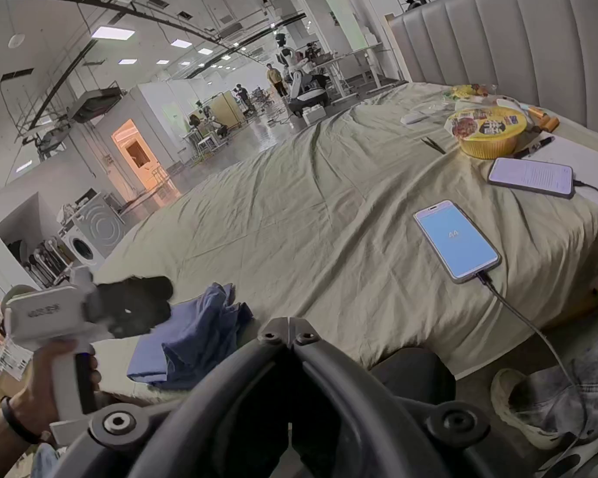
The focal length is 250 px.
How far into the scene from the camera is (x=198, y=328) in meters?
0.32

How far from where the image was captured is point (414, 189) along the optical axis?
0.43 meters

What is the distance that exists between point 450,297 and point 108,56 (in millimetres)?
8626

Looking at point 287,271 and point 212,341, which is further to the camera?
point 287,271

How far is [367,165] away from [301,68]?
4.01 m

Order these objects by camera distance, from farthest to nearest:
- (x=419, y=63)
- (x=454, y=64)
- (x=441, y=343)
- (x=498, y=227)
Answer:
(x=419, y=63) → (x=454, y=64) → (x=498, y=227) → (x=441, y=343)

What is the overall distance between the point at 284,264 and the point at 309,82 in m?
4.56

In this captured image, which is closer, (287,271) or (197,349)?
(197,349)

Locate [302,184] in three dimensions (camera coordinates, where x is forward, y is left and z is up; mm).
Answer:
(660, -9, 147)

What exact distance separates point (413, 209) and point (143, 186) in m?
7.99

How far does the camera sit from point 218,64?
5.93 m

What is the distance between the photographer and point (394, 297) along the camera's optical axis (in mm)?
297

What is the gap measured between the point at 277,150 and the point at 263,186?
1.129ft

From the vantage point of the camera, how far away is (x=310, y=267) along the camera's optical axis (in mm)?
409

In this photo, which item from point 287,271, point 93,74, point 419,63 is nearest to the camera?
point 287,271

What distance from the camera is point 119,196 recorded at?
20.561 ft

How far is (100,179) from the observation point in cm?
584.5

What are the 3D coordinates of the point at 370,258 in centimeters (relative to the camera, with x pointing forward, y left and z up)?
(36.5, -10.8, -3.0)

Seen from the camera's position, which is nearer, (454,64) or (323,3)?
(454,64)

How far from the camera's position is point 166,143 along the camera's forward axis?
20.214 feet

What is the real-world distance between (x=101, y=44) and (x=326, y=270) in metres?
8.04

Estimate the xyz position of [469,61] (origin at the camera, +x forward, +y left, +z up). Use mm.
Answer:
(542, -582, 568)

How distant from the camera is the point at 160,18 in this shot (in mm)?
3649
